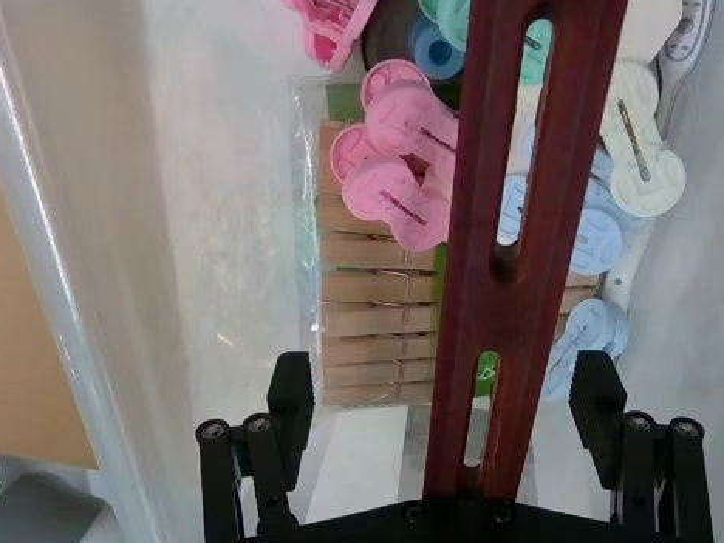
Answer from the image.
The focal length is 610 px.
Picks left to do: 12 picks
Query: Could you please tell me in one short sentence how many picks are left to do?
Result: There are 12 picks left to do.
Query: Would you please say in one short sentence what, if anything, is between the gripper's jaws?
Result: A dark red-brown piece with long slots extends between the open black jaws, though neither jaw pad appears to be closed on it.
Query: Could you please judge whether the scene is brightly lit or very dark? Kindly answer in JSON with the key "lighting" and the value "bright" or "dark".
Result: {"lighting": "bright"}
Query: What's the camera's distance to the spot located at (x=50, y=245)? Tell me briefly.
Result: Around 129 millimetres.
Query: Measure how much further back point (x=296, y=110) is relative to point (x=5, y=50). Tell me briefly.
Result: 129 millimetres.
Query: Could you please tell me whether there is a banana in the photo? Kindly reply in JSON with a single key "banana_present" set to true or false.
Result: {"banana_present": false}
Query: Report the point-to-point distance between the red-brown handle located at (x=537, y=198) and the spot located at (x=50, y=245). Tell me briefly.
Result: Around 98 millimetres.
